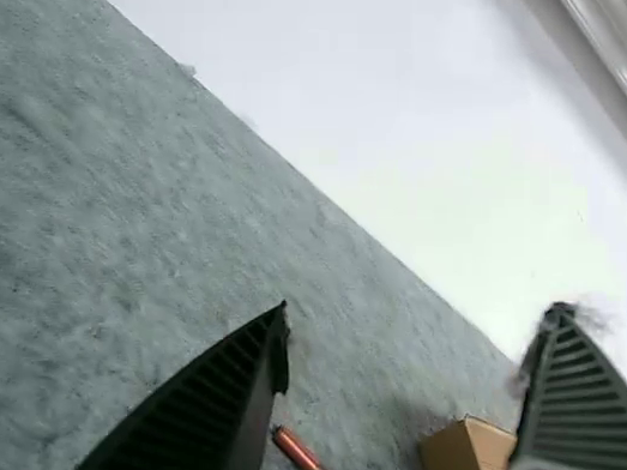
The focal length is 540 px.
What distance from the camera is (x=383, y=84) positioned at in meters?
0.43

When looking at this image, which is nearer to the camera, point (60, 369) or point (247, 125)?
point (60, 369)

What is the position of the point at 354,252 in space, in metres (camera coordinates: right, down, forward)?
(0.035, 0.015, 0.462)

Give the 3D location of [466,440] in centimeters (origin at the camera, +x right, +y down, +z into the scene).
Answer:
(9.6, 12.8, 33.5)

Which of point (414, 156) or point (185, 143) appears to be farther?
point (414, 156)

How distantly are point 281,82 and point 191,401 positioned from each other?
371 millimetres

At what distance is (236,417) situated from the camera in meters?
0.10

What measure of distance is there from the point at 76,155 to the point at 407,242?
32.1cm

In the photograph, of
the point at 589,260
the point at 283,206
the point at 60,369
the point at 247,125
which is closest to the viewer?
the point at 60,369

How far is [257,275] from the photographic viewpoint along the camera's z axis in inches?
13.44

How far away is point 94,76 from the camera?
1.112ft

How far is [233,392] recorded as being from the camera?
0.341 ft

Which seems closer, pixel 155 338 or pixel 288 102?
pixel 155 338

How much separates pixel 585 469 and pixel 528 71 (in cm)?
40.1

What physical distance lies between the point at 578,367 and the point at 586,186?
0.42m

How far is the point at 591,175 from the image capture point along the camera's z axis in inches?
18.47

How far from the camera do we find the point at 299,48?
1.379 feet

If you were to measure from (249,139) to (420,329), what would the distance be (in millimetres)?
219

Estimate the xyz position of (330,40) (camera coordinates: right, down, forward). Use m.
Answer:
(0.013, -0.148, 0.415)

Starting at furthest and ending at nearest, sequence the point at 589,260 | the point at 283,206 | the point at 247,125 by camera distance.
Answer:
the point at 589,260, the point at 247,125, the point at 283,206

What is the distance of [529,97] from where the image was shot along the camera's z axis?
43.3 centimetres

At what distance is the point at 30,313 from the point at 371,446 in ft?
0.68

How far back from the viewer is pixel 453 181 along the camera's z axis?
47.9cm
